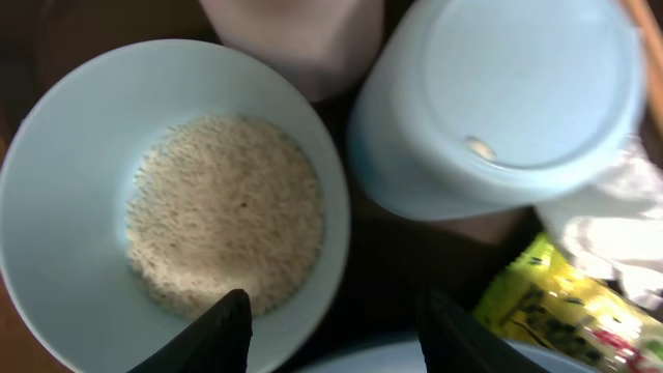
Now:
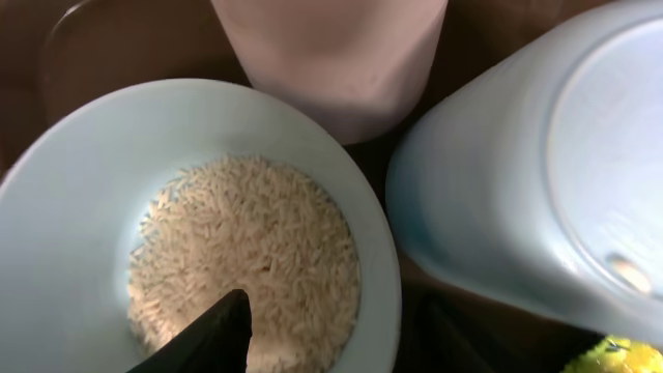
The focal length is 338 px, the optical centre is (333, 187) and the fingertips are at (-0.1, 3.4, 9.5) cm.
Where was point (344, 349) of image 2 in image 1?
[313, 269]
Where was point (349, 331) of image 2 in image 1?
[316, 254]
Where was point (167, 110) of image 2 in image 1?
[154, 69]
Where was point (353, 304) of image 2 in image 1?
[319, 232]
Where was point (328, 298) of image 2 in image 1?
[298, 228]
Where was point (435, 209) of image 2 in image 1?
[373, 138]
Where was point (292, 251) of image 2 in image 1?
[266, 190]
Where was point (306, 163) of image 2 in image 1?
[275, 116]
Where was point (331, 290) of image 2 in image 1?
[300, 221]
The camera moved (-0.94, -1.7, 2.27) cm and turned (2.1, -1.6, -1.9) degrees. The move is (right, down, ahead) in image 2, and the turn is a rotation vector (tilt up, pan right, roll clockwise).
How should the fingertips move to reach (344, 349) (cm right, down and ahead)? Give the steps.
Match in image 1: (313, 269)
Lens distortion: small
Corrected for the turn = (313, 269) rotated by (-2.1, 1.6, 1.9) degrees = (319, 282)
Shift in y = 282 - 349 = -67 px
Pixels from centre = 282 - 187 = 95 px
Depth = (focal length * move down - pixels from centre * move ahead) / shift = (338 * (-1.7) - 95 * 2.27) / (-67) = (-574.6 - 215.65) / (-67) = -790.25 / (-67) = 11.8 cm
Right of the camera = (x - centre x) * depth / focal length = (344 - 333) * 11.8 / 338 = 0.4 cm
Down from the camera = (y - centre y) * depth / focal length = (349 - 187) * 11.8 / 338 = 5.7 cm
From the fingertips = (right, down, depth) - fingertips = (0.4, 5.7, 11.8) - (-0.1, 3.4, 9.5) = (0.5, 2.3, 2.3) cm
If I closed now, would that point be between the fingertips? no
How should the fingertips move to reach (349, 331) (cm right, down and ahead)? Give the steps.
Match in image 1: (316, 254)
Lens distortion: small
Corrected for the turn = (316, 254) rotated by (-2.1, 1.6, 1.9) degrees = (323, 266)
Shift in y = 266 - 331 = -65 px
Pixels from centre = 266 - 187 = 79 px
Depth = (focal length * move down - pixels from centre * move ahead) / shift = (338 * (-1.7) - 79 * 2.27) / (-65) = (-574.6 - 179.33) / (-65) = -753.93 / (-65) = 11.6 cm
Right of the camera = (x - centre x) * depth / focal length = (349 - 333) * 11.6 / 338 = 0.5 cm
Down from the camera = (y - centre y) * depth / focal length = (331 - 187) * 11.6 / 338 = 4.9 cm
From the fingertips = (right, down, depth) - fingertips = (0.5, 4.9, 11.6) - (-0.1, 3.4, 9.5) = (0.6, 1.5, 2.1) cm
If I closed now, would that point be between the fingertips? no
